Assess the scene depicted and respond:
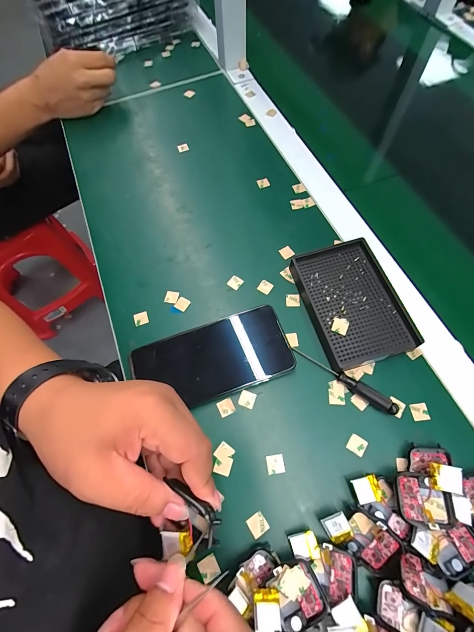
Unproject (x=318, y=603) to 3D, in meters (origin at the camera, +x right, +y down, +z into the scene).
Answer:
(0.060, 0.211, 0.217)

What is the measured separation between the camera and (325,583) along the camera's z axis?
0.235 meters

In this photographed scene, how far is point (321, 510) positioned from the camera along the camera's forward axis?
0.259 m

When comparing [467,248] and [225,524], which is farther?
[467,248]

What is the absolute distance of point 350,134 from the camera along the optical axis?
0.839 m

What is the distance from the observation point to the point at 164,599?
0.569 feet

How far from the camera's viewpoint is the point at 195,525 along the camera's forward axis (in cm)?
20.5

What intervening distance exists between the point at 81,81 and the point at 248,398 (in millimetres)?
534

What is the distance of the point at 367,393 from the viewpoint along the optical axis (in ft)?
0.933

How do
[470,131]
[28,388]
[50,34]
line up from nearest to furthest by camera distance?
[28,388]
[50,34]
[470,131]

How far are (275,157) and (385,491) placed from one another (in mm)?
434

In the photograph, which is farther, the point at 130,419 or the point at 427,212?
the point at 427,212

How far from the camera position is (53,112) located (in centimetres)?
48.4

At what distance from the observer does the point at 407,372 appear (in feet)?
1.000

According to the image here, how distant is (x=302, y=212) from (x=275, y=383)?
0.233 meters

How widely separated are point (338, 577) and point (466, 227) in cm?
110.6

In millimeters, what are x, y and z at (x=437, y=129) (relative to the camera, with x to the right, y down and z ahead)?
(540, -502, 797)

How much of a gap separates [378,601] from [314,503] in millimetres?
73

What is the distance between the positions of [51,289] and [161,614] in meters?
1.382

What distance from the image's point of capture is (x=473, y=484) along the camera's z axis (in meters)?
0.252

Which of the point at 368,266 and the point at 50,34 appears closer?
the point at 368,266

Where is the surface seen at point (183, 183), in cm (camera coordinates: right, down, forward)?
(-7.7, -19.2, 42.8)

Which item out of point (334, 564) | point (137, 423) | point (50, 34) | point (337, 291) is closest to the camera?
point (137, 423)
